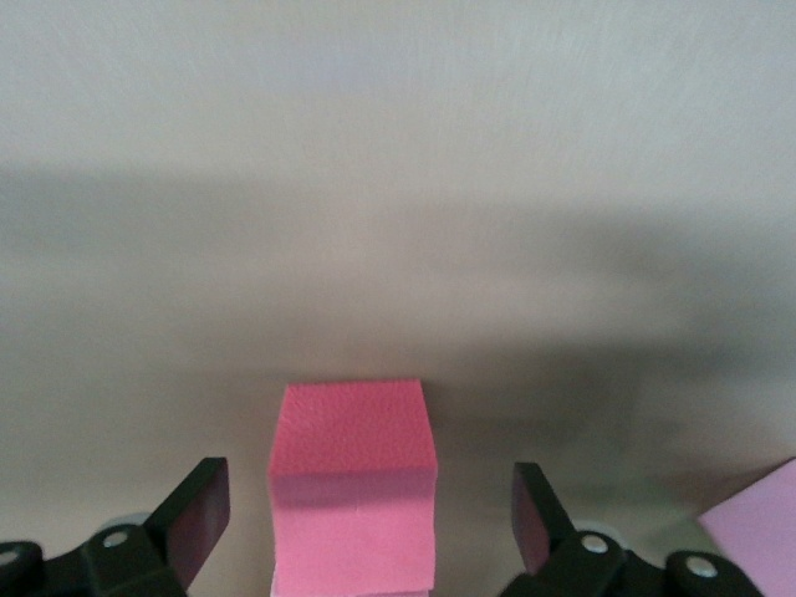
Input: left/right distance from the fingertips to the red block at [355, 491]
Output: left: 0.005 m
